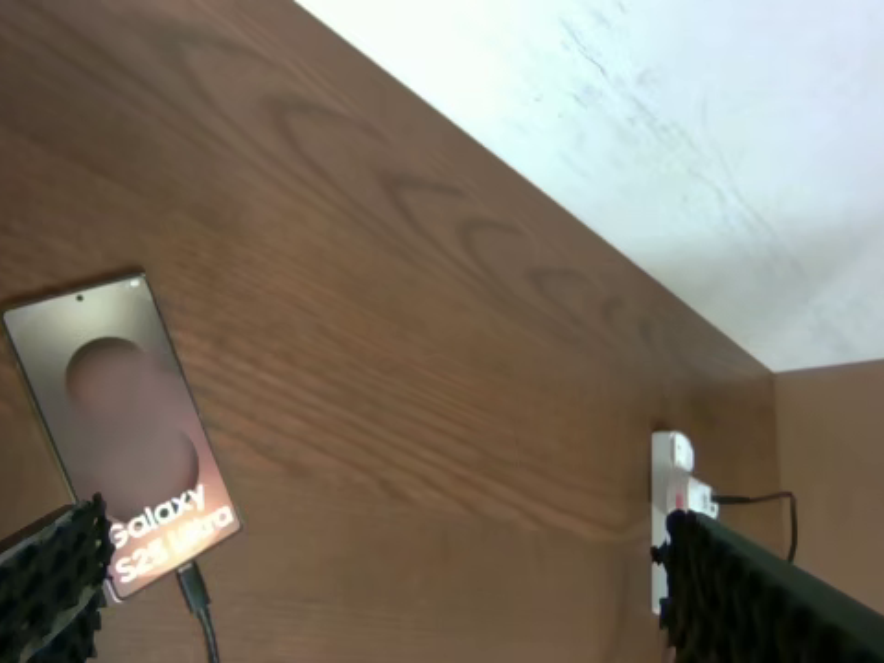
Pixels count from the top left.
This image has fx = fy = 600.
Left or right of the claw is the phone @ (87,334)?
left
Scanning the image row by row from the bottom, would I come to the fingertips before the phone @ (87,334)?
yes
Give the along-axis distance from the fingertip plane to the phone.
around 0.217 meters
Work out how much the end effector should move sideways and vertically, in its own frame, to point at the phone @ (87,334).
left: 0.168 meters / down: 0.070 meters
